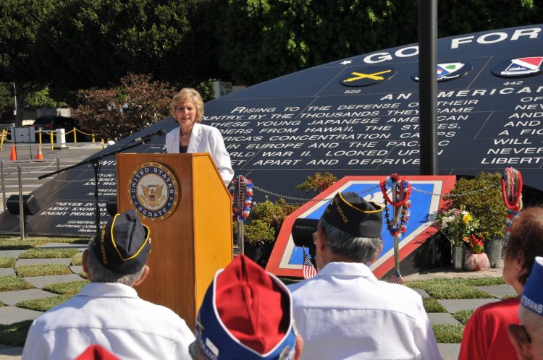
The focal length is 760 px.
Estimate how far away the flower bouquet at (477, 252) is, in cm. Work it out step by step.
Opposite edges: (474, 233), (474, 271)
Actual size ≈ 39.5 cm
Size in the image = 271 − 233 = 38 px
Depth = focal length × actual size ÷ size in the image = 760 × 39.5 ÷ 38 = 790.0 cm
